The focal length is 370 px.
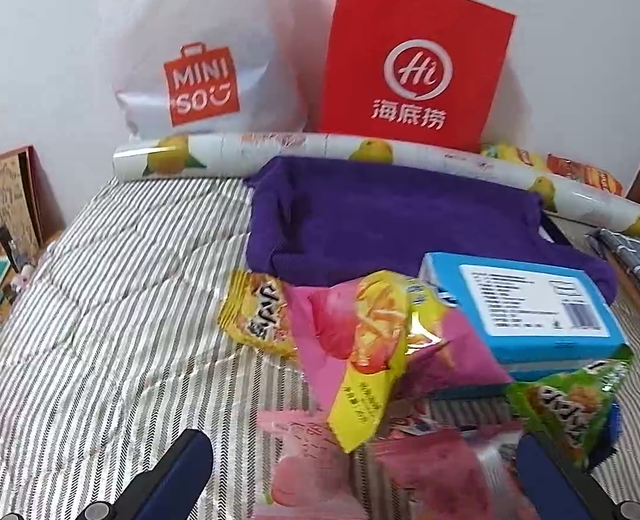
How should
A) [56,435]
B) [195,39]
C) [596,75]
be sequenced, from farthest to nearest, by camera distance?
[596,75], [195,39], [56,435]

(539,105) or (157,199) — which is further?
(539,105)

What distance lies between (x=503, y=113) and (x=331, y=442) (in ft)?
1.976

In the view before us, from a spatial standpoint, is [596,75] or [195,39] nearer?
[195,39]

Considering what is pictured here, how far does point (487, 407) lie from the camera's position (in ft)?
0.709

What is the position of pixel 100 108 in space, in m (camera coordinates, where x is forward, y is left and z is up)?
(0.529, 0.390, 0.284)

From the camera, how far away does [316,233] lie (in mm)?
355

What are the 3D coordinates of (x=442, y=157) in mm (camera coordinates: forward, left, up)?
(436, -149, 134)

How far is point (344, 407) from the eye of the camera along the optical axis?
160mm

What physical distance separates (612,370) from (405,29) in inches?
16.58

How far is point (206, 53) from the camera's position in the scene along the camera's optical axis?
37.4 centimetres

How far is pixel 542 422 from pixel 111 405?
0.270 m

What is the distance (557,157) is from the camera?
1.865ft

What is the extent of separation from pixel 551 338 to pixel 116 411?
285 millimetres

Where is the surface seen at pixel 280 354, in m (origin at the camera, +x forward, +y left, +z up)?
(0.236, 0.027, -0.061)

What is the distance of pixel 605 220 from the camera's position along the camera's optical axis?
0.470m

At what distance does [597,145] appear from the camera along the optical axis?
56.0 cm

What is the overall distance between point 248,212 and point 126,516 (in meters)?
0.349

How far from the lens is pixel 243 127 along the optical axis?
1.425 feet

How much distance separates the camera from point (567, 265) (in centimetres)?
33.7

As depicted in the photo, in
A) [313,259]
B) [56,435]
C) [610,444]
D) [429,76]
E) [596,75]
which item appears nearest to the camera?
[610,444]

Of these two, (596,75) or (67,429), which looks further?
(596,75)

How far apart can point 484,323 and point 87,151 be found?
2.316 feet
